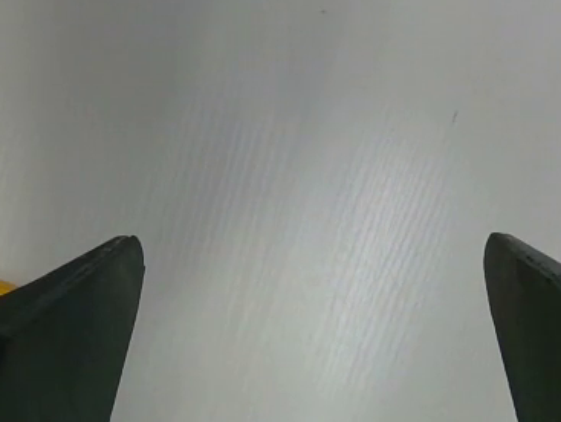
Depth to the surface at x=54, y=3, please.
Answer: Approximately 0.252 m.
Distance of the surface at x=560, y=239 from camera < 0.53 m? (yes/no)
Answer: Yes
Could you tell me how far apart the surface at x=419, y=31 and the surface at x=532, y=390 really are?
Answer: Around 0.207 m.
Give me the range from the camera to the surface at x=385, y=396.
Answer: The depth is 0.326 m.
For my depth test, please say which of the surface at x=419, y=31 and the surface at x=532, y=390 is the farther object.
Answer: The farther one is the surface at x=419, y=31.
